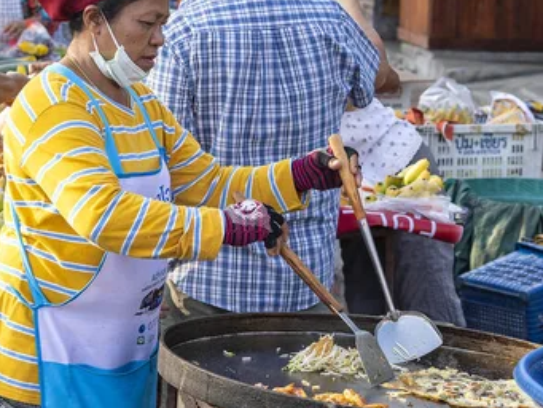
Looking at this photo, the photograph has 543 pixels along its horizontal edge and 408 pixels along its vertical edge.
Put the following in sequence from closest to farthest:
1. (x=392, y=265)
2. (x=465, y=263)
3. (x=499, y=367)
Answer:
(x=499, y=367)
(x=392, y=265)
(x=465, y=263)

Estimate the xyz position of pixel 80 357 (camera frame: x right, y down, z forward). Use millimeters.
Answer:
(-479, 386, 3568)

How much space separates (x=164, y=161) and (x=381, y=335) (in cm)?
77

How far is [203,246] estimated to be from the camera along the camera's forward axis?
10.7ft

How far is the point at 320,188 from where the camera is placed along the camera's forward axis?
3797 mm

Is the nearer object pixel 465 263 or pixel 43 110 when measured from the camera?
pixel 43 110

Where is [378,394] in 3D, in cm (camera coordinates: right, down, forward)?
(28, 49, 372)

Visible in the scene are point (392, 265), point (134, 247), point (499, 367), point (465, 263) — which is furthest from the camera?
point (465, 263)

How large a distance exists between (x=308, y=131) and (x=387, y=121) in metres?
2.11

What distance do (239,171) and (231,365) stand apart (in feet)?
1.76

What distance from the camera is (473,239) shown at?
287 inches

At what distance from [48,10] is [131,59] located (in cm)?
24

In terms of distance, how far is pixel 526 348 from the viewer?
4056 millimetres

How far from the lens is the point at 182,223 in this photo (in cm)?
327

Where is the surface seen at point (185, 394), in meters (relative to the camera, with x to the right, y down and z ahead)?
(-0.22, 0.49, 3.68)

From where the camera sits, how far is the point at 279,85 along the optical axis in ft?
14.2

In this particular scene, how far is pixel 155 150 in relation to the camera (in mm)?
3647

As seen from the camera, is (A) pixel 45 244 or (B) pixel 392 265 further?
(B) pixel 392 265

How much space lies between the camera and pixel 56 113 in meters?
3.37

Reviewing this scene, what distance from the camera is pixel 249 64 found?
4271 millimetres

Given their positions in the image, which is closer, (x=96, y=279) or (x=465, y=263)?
(x=96, y=279)

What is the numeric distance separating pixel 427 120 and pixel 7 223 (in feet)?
13.7

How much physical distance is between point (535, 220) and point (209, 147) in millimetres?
3144
